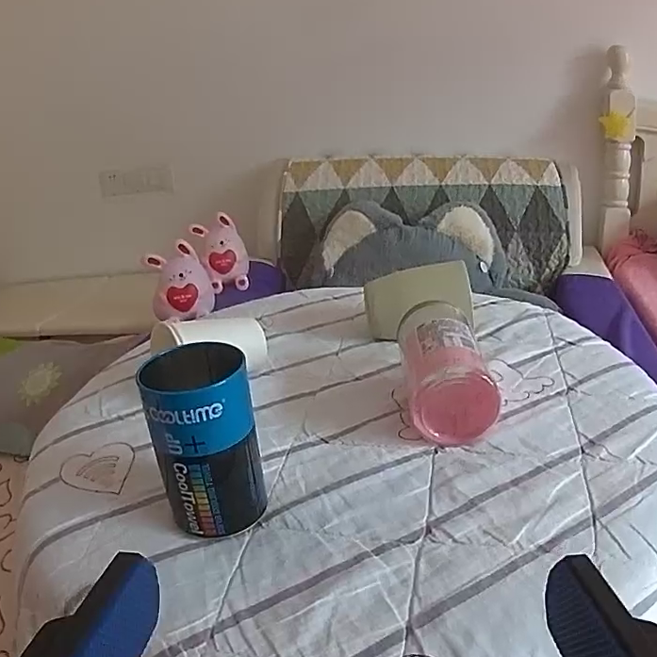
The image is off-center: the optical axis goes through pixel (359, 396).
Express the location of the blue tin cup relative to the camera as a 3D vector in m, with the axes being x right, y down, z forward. (-0.082, -0.010, 0.305)
